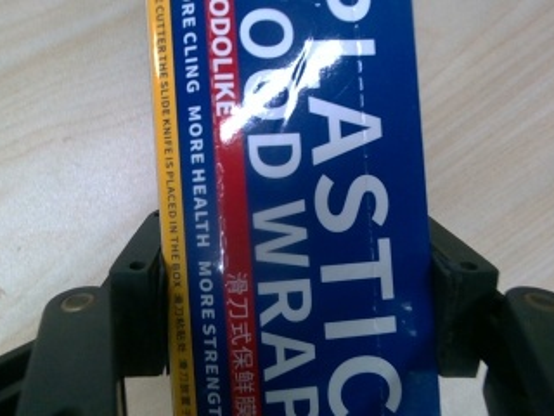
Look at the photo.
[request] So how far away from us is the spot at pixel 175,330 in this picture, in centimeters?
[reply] Approximately 7.5 cm
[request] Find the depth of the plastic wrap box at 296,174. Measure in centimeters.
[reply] Approximately 7.8 cm
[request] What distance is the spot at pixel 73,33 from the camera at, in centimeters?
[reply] Approximately 11.2 cm
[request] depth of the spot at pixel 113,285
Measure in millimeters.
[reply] Approximately 69 mm
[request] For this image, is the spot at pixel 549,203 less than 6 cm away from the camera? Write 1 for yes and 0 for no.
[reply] 0
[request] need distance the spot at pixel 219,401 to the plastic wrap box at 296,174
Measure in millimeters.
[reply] Approximately 49 mm
